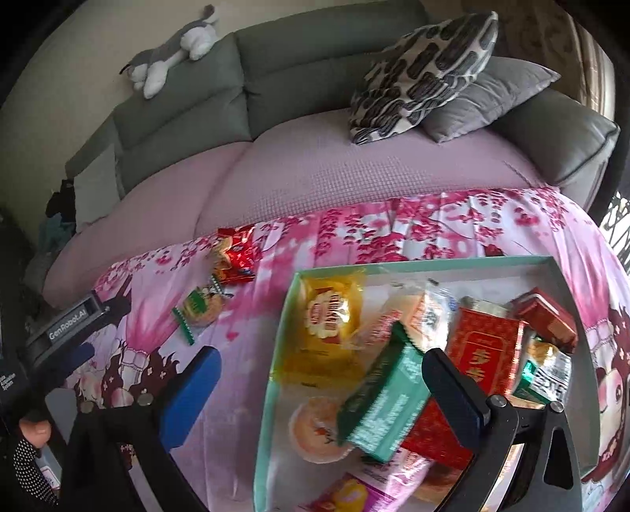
Camera distance of the spot at pixel x=163, y=396, in inches?
Answer: 2.6 inches
Depth ordering question: the spot at pixel x=309, y=324 in front of the spot at pixel x=201, y=245 relative to the camera? Write 1 for yes and 0 for no.
Answer: 1
What is the depth value of the spot at pixel x=403, y=405, in inches?
Answer: 4.8 inches
Give the 3D distance separating the spot at pixel x=163, y=396 and the spot at pixel x=201, y=245. (in inches)
Answer: 13.5 inches
What's farther from the viewpoint: the spot at pixel x=195, y=110 or the spot at pixel x=228, y=464?
Answer: the spot at pixel x=195, y=110
